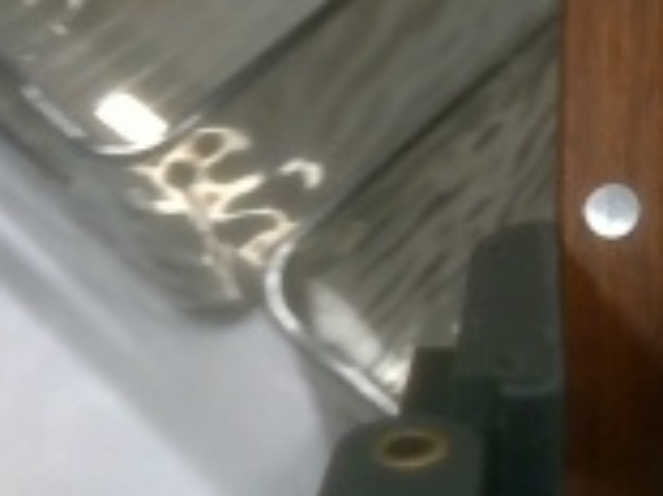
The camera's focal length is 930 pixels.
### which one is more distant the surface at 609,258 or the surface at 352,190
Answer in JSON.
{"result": "surface at 352,190"}

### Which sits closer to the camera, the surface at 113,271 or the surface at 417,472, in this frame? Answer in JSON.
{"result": "surface at 417,472"}

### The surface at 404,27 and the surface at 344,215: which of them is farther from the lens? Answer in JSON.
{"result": "surface at 404,27"}

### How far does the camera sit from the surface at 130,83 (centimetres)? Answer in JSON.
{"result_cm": 26.5}

